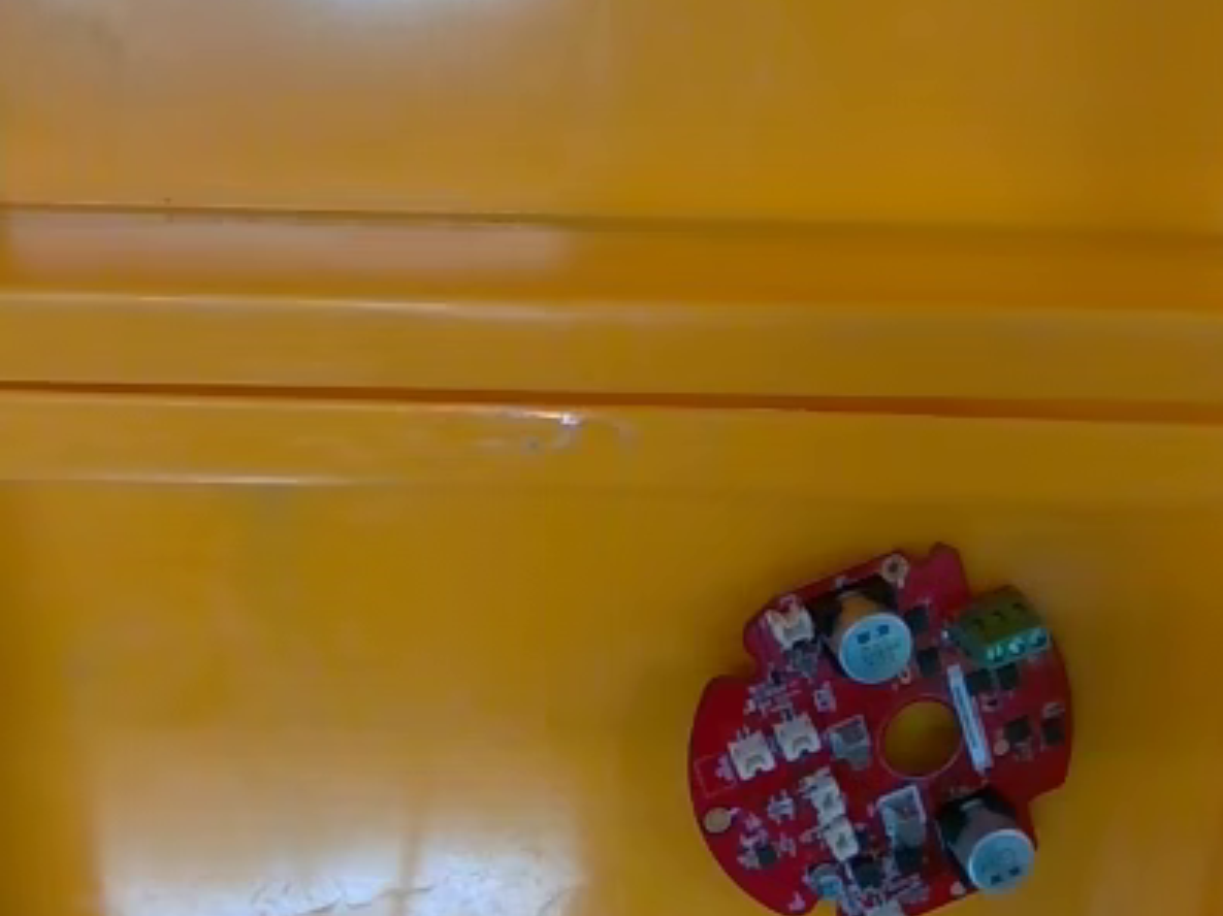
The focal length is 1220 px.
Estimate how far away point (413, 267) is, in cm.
21.1
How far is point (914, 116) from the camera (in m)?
0.245
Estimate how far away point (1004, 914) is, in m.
0.303
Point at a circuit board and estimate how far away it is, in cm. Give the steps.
Position in the image: (797, 778)
Edges: (700, 831), (1063, 664)
Apparent size = √((1063 − 700)² + (831 − 664)²) = 400 px
Actual size ≈ 9.1 cm
Depth = focal length × actual size ÷ apparent size = 1220 × 9.1 ÷ 400 = 27.8 cm
